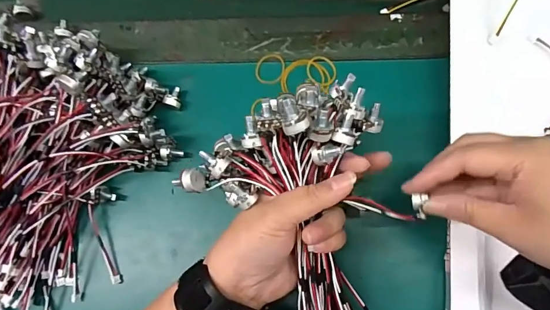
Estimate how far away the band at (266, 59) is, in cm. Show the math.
Edge pixels: (254, 68), (285, 68)
Physical size ≈ 3.0 cm
Size in pixels = 285 - 254 = 31 px
Focal length ≈ 360 px
Distance = focal length × physical size / size in pixels = 360 × 3.0 / 31 = 34.8 cm
